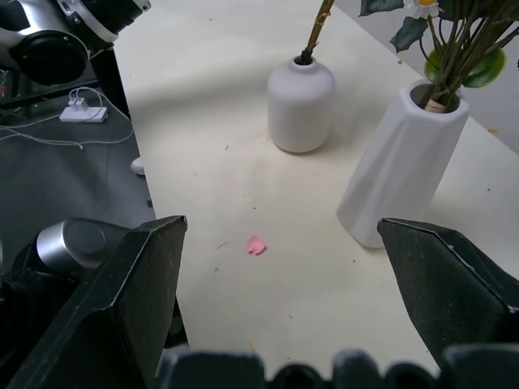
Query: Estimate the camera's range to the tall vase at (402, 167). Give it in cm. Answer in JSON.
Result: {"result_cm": 22.4}
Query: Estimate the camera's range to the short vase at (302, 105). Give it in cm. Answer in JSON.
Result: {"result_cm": 31.4}
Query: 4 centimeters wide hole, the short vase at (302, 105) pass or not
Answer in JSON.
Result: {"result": false}
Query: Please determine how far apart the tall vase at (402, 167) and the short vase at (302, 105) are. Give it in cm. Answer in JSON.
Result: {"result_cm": 12.7}
